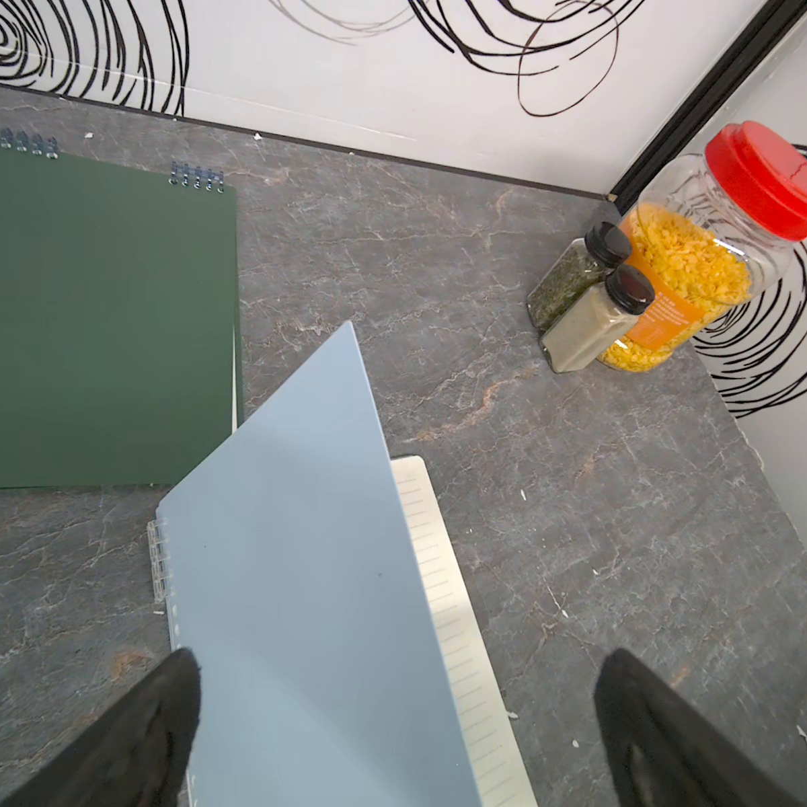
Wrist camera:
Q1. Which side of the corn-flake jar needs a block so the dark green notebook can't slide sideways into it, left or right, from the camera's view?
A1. left

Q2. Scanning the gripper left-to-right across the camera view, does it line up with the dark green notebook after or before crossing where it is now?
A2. before

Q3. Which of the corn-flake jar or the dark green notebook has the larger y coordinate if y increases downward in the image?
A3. the dark green notebook

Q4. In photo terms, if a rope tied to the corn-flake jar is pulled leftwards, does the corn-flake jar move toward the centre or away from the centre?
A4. toward the centre

